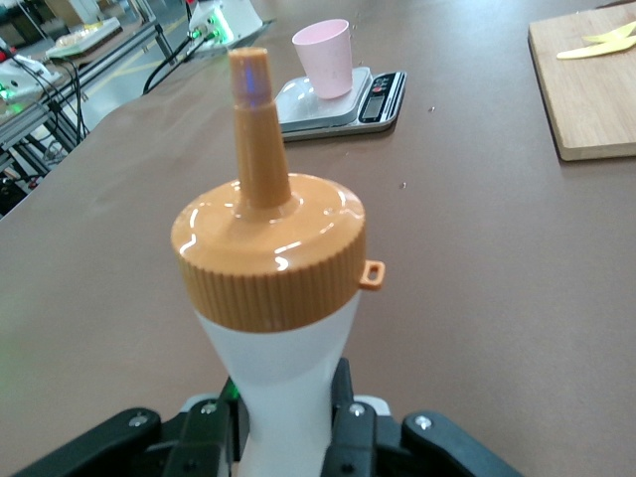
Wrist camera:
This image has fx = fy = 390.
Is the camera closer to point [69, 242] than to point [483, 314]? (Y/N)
N
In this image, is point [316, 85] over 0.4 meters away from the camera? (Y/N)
Y
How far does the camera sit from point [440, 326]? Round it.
0.30 meters
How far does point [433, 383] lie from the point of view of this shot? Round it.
0.27 meters
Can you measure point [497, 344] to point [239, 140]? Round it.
0.26 meters
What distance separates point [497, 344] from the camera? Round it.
0.28 meters
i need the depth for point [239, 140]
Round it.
0.09 meters
